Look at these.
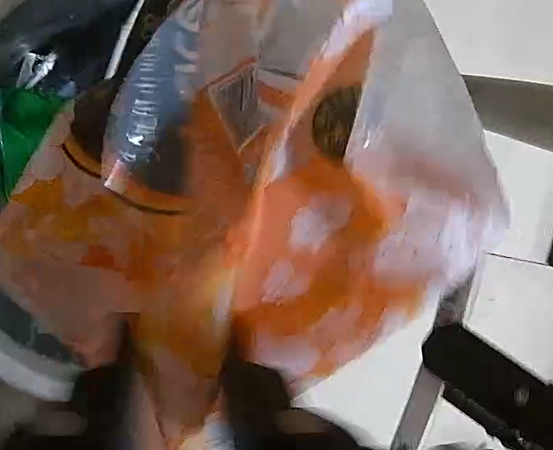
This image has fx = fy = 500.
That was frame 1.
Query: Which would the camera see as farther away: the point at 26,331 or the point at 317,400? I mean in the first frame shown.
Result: point at 317,400
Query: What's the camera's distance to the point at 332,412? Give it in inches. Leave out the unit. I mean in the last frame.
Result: 32.7
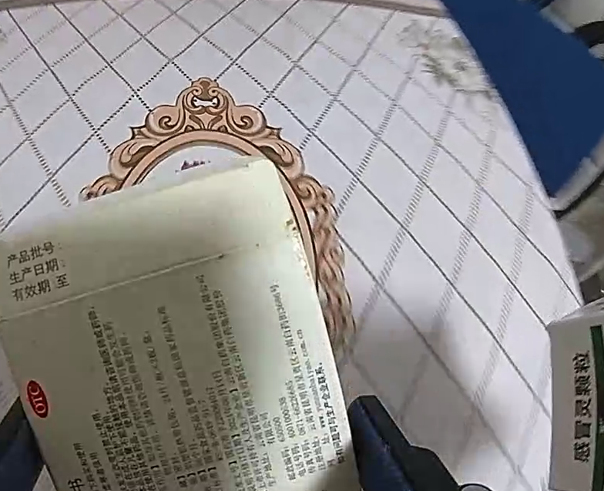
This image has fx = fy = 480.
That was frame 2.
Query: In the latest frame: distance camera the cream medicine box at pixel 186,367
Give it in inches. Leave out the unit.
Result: 3.8
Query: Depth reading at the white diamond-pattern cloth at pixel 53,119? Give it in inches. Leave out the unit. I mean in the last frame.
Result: 16.0
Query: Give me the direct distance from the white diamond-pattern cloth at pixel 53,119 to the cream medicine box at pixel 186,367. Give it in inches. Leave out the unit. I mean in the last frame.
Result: 16.0
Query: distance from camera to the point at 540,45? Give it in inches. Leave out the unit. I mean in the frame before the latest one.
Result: 32.3
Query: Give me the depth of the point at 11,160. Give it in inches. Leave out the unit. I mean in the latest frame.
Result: 14.7
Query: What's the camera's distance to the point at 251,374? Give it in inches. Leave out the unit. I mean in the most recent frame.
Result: 3.9
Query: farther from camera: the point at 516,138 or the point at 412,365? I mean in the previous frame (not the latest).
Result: point at 412,365
